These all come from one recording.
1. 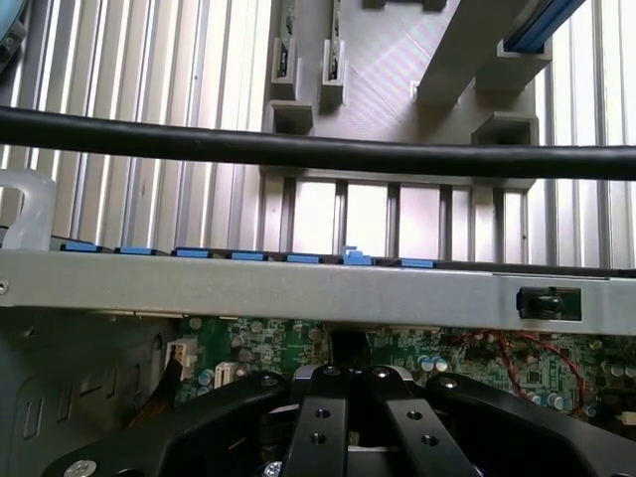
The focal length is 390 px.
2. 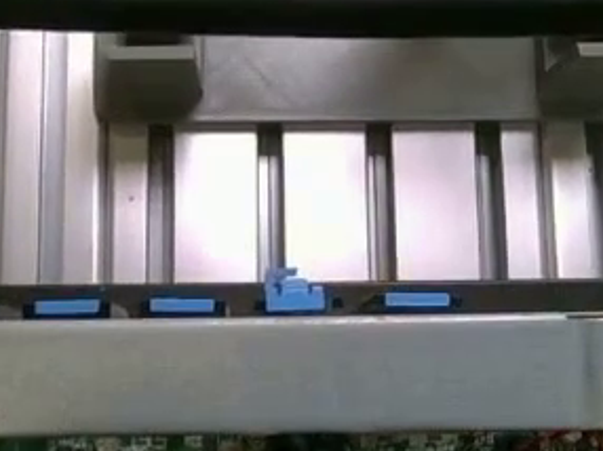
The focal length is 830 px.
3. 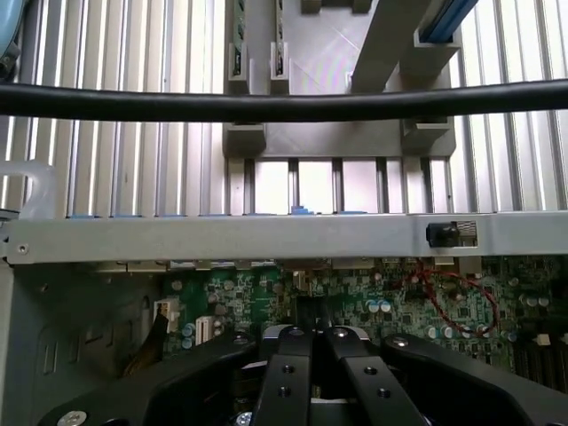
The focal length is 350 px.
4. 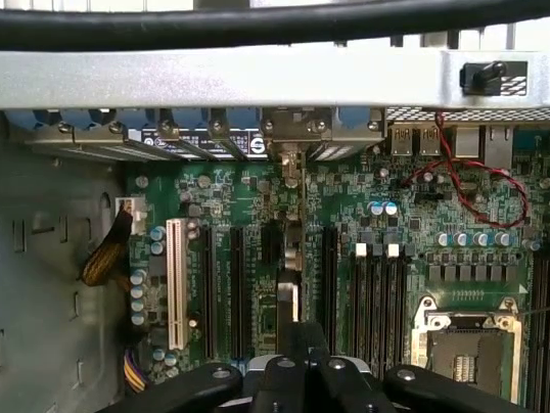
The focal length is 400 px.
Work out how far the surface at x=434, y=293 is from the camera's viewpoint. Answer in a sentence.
The surface at x=434, y=293 lies at roughly 27.2 cm from the camera.
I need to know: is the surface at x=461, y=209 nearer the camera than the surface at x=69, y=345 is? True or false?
False.
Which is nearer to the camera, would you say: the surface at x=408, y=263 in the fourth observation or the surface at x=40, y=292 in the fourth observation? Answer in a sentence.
Comparing how far the surface at x=408, y=263 in the fourth observation and the surface at x=40, y=292 in the fourth observation are from the camera, the nearer is the surface at x=40, y=292 in the fourth observation.
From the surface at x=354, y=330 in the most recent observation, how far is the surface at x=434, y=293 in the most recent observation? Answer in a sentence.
From the surface at x=354, y=330 in the most recent observation to the surface at x=434, y=293 in the most recent observation it is 6.0 cm.
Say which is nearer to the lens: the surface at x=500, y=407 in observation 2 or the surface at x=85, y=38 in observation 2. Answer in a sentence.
Between the surface at x=500, y=407 in observation 2 and the surface at x=85, y=38 in observation 2, the one closer to the camera is the surface at x=500, y=407 in observation 2.
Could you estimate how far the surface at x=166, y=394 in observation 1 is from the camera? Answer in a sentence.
Relative to the camera, the surface at x=166, y=394 in observation 1 sits at a depth of 20.0 cm.
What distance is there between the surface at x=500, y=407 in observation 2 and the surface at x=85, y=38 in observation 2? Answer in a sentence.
The surface at x=500, y=407 in observation 2 and the surface at x=85, y=38 in observation 2 sit about 23.0 cm from each other.
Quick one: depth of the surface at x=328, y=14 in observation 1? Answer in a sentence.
The surface at x=328, y=14 in observation 1 has a depth from the camera of 30.6 cm.
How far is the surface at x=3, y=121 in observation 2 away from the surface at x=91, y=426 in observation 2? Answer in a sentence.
The distance from the surface at x=3, y=121 in observation 2 to the surface at x=91, y=426 in observation 2 is 20.6 cm.
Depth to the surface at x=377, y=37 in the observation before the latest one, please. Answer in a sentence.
Relative to the camera, the surface at x=377, y=37 in the observation before the latest one sits at a depth of 24.4 cm.
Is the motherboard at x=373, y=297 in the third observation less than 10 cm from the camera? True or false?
False.
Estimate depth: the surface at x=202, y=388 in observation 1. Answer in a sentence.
Relative to the camera, the surface at x=202, y=388 in observation 1 sits at a depth of 25.4 cm.
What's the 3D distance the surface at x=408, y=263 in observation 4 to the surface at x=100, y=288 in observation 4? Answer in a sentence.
The estimated distance from the surface at x=100, y=288 in observation 4 to the surface at x=408, y=263 in observation 4 is 20.0 cm.
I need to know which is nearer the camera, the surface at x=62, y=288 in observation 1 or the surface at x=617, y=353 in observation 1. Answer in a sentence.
Checking the surface at x=62, y=288 in observation 1 against the surface at x=617, y=353 in observation 1, the one with less depth is the surface at x=62, y=288 in observation 1.
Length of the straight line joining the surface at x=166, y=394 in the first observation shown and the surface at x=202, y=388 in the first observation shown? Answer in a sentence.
Measured point to point, the surface at x=166, y=394 in the first observation shown and the surface at x=202, y=388 in the first observation shown are 5.7 cm apart.
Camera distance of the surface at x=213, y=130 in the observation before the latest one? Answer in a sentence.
The picture puts the surface at x=213, y=130 in the observation before the latest one at a depth of 31.8 cm.
